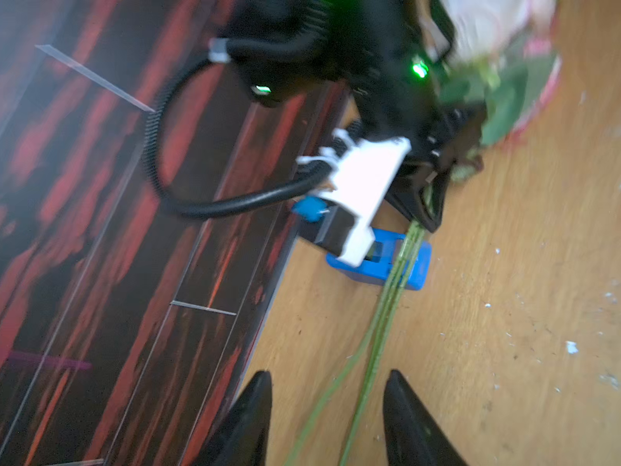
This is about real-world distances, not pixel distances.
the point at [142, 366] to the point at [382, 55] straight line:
46 centimeters
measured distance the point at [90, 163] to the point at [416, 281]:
39 centimeters
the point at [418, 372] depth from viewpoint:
25 centimeters
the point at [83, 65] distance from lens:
31 centimeters
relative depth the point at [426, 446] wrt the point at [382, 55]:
-9 centimeters
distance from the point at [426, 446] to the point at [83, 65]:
44 centimeters
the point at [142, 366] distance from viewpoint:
38 centimeters
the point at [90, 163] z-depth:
32 centimeters
